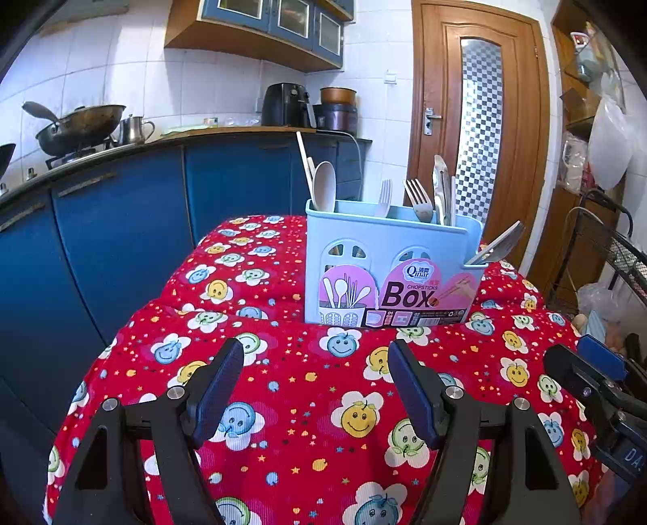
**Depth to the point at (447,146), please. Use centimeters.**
119.4 cm

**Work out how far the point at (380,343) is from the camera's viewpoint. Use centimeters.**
21.8 cm

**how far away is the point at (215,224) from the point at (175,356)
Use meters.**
0.627 m

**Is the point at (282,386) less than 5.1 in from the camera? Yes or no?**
no

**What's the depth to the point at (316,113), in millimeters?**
1285 mm

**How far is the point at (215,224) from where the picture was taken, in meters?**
0.735 m

